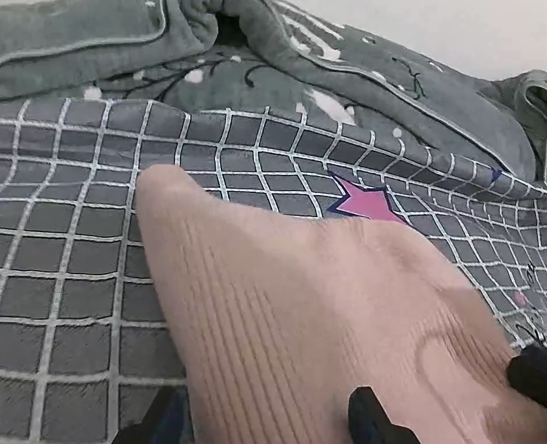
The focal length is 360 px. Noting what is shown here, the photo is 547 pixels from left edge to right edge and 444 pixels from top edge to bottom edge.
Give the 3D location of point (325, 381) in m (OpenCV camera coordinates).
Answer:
(0.021, 0.060, 0.125)

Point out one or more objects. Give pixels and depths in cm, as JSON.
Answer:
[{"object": "pink ribbed knit garment", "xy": [301, 337], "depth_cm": 14.2}, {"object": "rumpled grey blanket", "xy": [85, 40], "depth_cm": 32.0}]

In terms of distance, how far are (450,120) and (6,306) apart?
1.824 ft

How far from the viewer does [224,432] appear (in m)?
0.109

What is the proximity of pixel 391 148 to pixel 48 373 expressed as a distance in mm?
408

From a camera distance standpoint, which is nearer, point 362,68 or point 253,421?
point 253,421

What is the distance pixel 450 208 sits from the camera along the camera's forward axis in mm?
454

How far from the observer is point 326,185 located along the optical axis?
0.381 metres

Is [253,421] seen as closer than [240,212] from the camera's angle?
Yes

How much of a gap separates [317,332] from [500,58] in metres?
1.003

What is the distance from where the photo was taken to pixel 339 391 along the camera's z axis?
123mm

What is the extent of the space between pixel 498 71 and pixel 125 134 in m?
0.941

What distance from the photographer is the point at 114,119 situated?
1.027 ft

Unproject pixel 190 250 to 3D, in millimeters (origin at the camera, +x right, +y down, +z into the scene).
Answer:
(-42, 14, 179)

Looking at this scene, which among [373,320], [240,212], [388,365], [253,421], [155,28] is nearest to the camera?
[253,421]

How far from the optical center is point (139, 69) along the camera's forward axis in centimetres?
34.9

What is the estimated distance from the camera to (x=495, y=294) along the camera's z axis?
328 mm

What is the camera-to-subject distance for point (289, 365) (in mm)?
127
